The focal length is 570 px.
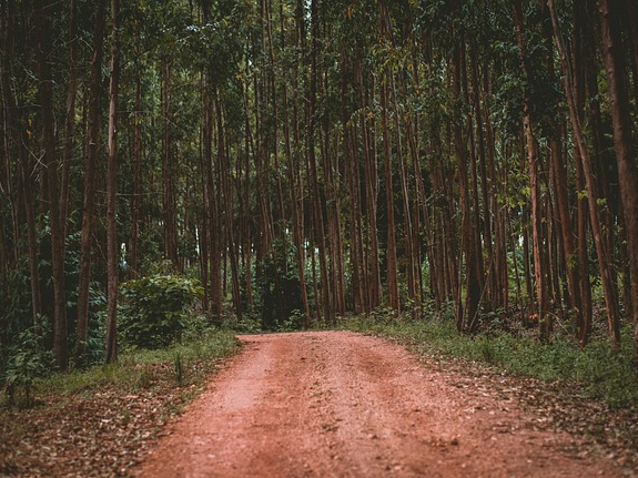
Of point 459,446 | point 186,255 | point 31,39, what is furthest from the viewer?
point 186,255

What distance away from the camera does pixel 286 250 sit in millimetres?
25289

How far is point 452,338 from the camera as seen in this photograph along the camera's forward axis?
12.7 metres

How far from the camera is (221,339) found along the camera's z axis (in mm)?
14966

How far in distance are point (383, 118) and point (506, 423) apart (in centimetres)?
1248

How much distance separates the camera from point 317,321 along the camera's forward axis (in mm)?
22891

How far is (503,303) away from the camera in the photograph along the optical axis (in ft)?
57.0

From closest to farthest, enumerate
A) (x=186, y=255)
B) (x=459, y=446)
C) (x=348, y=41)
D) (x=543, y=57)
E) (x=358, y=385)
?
(x=459, y=446)
(x=358, y=385)
(x=543, y=57)
(x=348, y=41)
(x=186, y=255)

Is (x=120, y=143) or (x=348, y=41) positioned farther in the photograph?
(x=120, y=143)

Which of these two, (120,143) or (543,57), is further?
(120,143)

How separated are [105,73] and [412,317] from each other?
10951 millimetres

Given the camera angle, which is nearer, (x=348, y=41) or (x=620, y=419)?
(x=620, y=419)

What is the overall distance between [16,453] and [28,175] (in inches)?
310

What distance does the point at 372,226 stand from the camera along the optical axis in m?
19.5

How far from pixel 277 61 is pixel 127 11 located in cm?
1139

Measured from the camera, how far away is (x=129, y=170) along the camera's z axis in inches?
870

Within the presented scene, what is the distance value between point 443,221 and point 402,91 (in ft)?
14.0

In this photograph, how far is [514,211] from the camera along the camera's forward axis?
2657 cm

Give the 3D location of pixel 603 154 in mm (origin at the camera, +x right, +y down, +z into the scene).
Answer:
(5509, -1635, 11043)

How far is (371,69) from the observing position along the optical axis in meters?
17.5

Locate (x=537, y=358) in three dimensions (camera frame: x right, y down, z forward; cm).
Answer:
(355, 195, 926)

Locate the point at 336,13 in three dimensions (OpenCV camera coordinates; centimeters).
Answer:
(57, -726, 1839)

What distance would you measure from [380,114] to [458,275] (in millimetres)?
6952
